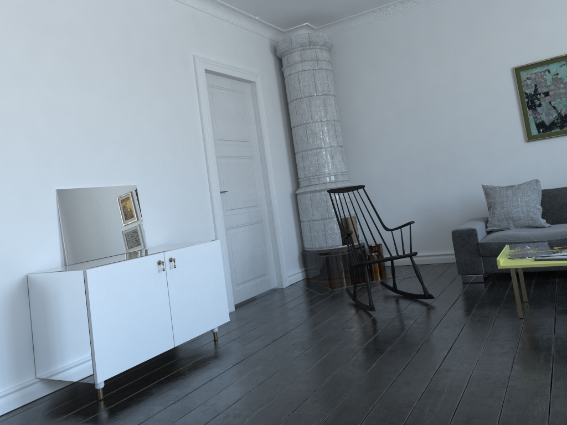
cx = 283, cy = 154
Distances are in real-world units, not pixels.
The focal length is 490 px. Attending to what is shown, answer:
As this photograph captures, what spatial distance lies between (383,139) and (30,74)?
3999mm

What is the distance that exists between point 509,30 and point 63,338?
5.05m

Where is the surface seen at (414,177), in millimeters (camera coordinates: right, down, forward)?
(1548, 271, 5763)

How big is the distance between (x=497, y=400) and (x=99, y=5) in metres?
3.67

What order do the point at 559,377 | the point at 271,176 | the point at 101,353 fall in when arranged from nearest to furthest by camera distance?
the point at 559,377 → the point at 101,353 → the point at 271,176

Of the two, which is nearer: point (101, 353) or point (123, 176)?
point (101, 353)

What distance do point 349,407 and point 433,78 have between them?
14.0 ft

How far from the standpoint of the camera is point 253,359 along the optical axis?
120 inches

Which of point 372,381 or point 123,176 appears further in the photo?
point 123,176

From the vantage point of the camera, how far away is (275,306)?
4.50 meters

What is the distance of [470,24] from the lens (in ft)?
17.9

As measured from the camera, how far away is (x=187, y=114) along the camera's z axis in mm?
4524

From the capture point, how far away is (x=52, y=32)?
11.2ft

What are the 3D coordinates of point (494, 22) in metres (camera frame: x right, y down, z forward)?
(2.31, -1.44, 5.34)

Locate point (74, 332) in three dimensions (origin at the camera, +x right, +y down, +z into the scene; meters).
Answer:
(-1.17, 1.00, 2.74)

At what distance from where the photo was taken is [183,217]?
167 inches

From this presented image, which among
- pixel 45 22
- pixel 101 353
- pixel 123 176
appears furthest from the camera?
pixel 123 176

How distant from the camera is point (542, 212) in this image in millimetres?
4694

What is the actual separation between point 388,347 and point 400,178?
3.13 metres

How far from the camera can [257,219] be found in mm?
5321

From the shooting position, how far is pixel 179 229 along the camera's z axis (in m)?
4.18

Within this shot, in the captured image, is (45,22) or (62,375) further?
(45,22)

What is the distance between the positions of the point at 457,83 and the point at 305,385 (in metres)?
4.07
